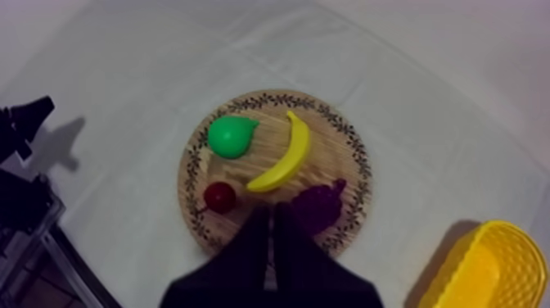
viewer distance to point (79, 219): 47.1 centimetres
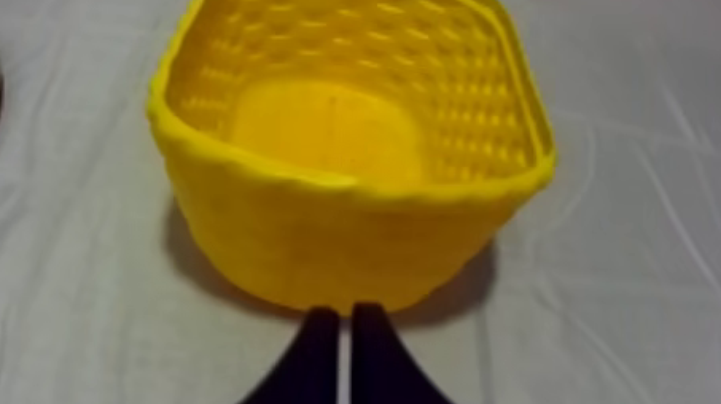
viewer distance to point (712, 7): 62.0 centimetres
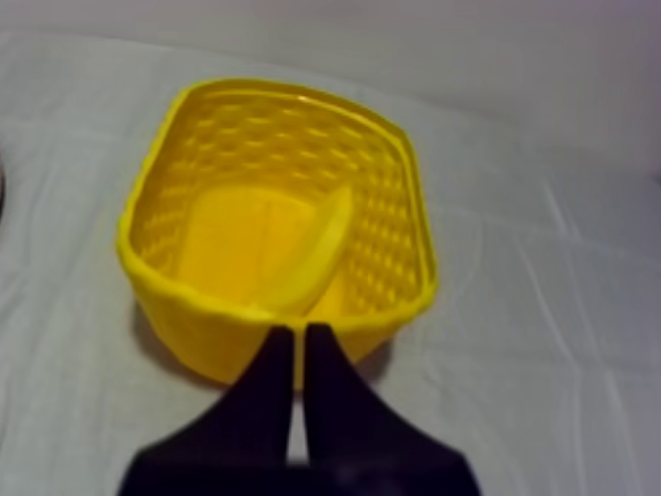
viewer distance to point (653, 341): 46.1 centimetres
